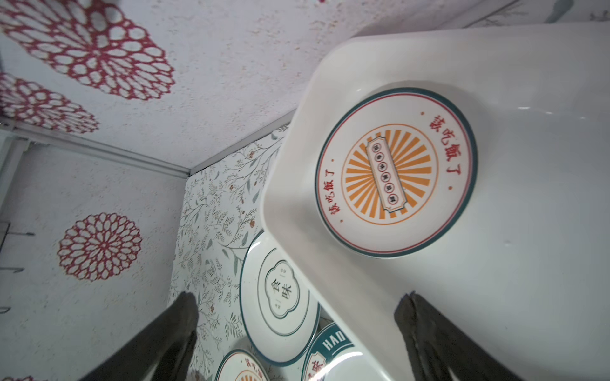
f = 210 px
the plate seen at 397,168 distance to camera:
24 cm
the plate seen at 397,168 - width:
18 cm
